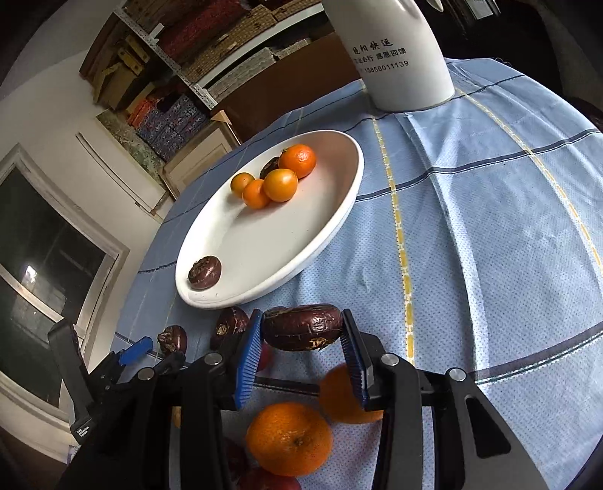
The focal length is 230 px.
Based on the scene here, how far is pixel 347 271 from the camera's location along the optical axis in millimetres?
173

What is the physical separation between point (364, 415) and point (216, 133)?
1304mm

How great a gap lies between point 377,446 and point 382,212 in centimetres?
17.2

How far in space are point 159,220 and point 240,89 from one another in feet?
3.179

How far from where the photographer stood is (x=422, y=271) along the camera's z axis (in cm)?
13.8

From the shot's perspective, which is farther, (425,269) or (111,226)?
(111,226)

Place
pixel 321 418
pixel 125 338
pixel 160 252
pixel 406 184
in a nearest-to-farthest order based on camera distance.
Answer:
pixel 321 418
pixel 406 184
pixel 125 338
pixel 160 252

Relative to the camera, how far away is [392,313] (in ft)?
0.437

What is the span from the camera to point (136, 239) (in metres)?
1.171

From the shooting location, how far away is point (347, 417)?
87 mm

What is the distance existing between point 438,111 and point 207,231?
0.365 m

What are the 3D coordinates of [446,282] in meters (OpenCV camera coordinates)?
(0.091, 0.022, 0.124)

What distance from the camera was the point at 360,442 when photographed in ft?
0.303

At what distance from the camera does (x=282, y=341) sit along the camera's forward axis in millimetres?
106

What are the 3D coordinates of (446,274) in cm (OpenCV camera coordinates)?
(9.2, 1.8, 12.7)

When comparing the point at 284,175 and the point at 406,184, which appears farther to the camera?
the point at 284,175

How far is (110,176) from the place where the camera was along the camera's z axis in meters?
1.042

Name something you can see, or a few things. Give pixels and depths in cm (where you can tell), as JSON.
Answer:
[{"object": "white plate", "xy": [339, 221], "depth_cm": 15.8}, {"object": "blue checked cloth", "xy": [470, 245], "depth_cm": 12.6}, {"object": "dark brown water chestnut", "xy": [302, 327]}]
